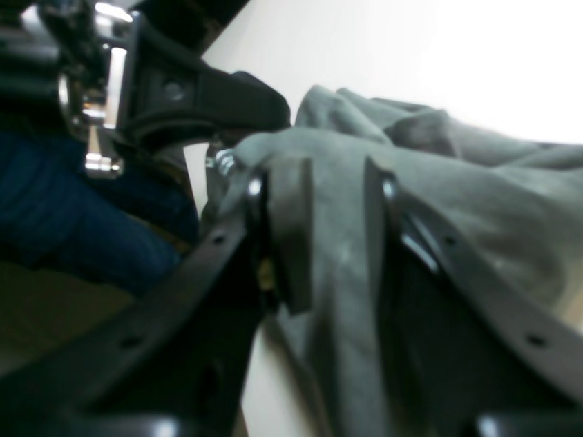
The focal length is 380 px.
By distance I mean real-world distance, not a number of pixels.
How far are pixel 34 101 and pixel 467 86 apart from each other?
0.252 meters

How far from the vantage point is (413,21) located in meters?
0.301

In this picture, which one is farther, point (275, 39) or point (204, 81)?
point (275, 39)

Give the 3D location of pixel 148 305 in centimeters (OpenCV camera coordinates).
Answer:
(-2.5, 1.5, 7.1)

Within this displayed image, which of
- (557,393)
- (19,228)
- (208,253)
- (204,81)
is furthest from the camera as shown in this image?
(19,228)

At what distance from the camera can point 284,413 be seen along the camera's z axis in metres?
0.226

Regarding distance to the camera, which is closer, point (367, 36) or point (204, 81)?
point (204, 81)

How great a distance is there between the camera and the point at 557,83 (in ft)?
0.642

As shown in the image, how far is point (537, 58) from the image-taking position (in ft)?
0.692

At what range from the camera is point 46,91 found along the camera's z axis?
21.1 centimetres

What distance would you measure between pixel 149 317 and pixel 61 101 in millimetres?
187

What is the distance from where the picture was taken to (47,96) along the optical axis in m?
0.211

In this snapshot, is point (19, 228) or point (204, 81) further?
point (19, 228)

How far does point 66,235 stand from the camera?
2.807 ft

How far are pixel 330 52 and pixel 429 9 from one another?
101 mm

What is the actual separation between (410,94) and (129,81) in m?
0.183

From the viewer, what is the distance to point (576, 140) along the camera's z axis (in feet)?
0.577

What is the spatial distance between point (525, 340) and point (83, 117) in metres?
0.225

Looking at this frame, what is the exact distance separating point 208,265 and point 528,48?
243 mm

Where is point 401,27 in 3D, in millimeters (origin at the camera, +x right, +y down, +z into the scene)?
(93, -161, 308)

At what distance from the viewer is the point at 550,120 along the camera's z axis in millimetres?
190

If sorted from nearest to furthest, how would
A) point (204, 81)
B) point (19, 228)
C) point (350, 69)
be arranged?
point (204, 81)
point (350, 69)
point (19, 228)

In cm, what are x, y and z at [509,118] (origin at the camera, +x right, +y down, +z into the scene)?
(12.8, -5.9, 20.7)
